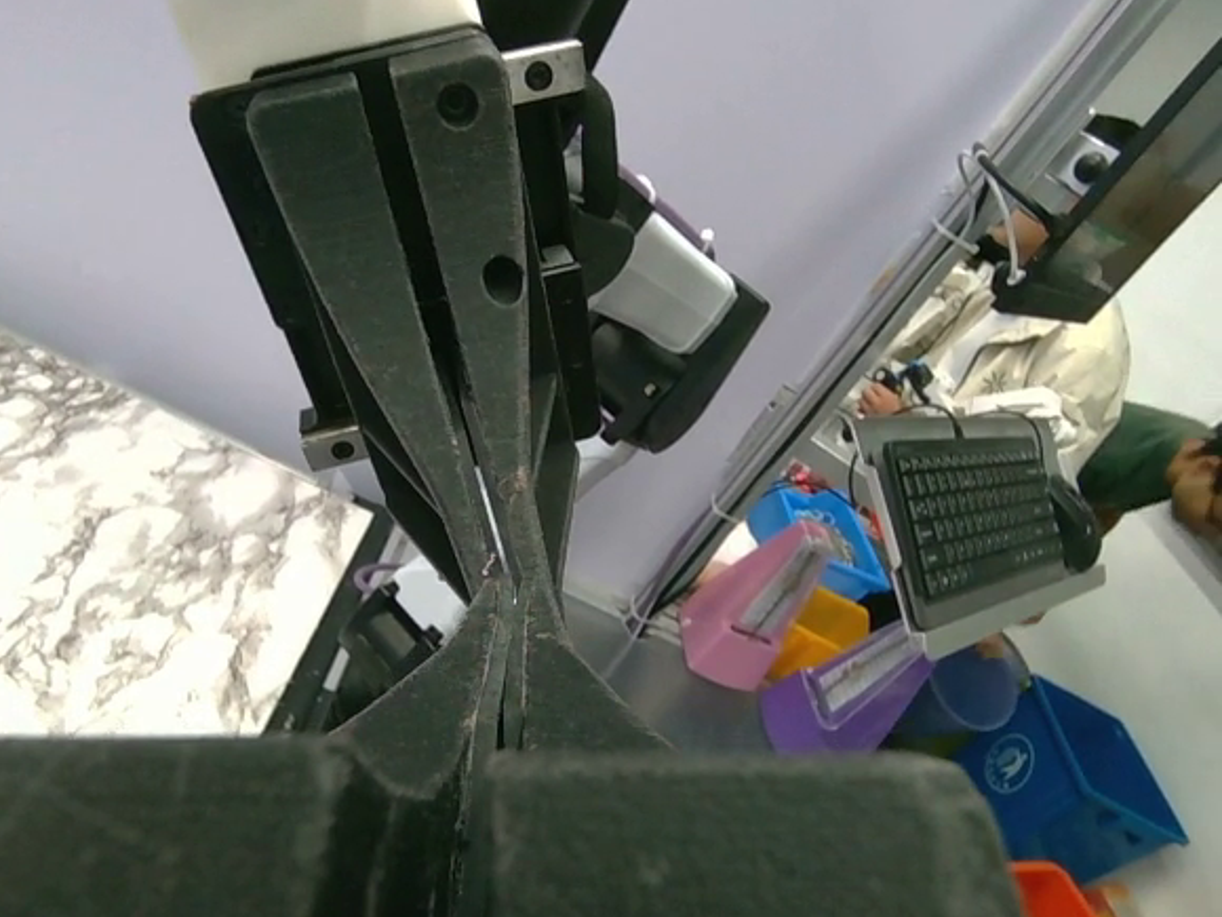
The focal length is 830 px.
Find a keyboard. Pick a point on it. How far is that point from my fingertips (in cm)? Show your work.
Where the fingertips would meet: pixel (517, 603), depth ~ 14.9 cm
Keyboard: pixel (972, 509), depth ~ 69.7 cm
Forward = object depth - fingertip depth = 69.7 - 14.9 = 54.8 cm
Right of the fingertips ~ 36.2 cm
Down from the fingertips ~ -1.0 cm
Total distance = sqrt(forward**2 + right**2 + down**2) = sqrt(54.8**2 + 36.2**2 + (-1.0)**2) = 65.7 cm
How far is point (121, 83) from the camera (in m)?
0.72
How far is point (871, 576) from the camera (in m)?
1.09
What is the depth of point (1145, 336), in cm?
229.2
